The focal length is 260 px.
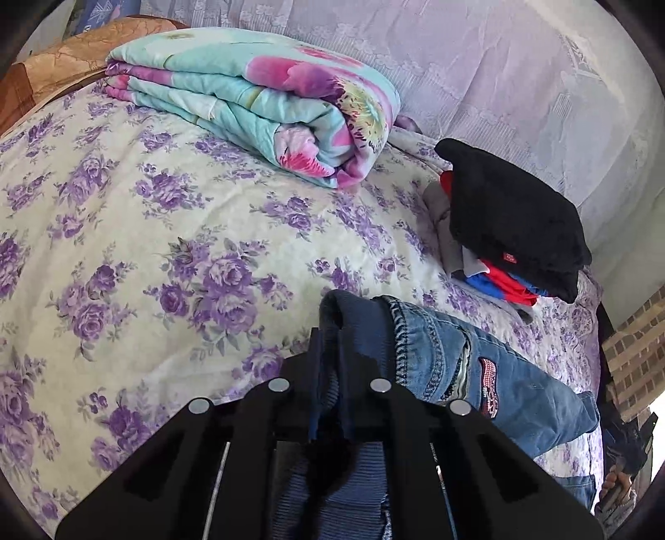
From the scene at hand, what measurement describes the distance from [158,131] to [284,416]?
0.273 metres

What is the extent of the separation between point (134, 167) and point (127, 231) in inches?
2.77

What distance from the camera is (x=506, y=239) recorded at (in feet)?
0.756

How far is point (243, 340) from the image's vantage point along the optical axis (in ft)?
0.397

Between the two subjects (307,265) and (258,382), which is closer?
(258,382)

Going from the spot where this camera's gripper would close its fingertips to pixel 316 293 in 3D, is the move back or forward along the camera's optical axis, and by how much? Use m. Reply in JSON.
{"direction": "forward", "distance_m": 0.031}

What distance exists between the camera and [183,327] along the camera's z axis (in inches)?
4.38

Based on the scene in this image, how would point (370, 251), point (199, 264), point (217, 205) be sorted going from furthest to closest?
1. point (370, 251)
2. point (217, 205)
3. point (199, 264)

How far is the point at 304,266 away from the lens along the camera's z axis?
169 mm

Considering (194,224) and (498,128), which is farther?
(498,128)

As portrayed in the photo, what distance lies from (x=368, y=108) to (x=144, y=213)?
0.214 m

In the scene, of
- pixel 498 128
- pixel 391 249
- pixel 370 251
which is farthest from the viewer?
pixel 498 128

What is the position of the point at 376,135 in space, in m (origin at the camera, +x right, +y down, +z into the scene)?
(0.046, -0.137, 0.225)

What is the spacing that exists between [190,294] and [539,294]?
0.446 m

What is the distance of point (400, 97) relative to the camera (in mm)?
489

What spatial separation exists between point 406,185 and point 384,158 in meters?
0.066

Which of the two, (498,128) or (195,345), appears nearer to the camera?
(195,345)

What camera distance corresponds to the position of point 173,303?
11.6 cm

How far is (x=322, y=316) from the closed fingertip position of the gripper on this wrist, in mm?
21

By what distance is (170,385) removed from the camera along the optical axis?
9.2cm

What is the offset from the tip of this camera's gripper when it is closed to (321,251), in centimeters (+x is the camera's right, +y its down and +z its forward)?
(-0.6, -5.1, 5.6)

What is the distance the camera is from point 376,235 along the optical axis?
255mm

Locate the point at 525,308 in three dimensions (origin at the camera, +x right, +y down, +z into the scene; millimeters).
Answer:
(332, 59, 339)

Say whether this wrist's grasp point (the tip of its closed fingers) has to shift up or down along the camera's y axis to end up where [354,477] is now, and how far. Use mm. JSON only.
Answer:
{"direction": "down", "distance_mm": 55}

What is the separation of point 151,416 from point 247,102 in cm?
26.9

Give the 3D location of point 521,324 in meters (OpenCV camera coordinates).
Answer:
(0.317, 0.084, 0.331)

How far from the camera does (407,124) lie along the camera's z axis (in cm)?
53.6
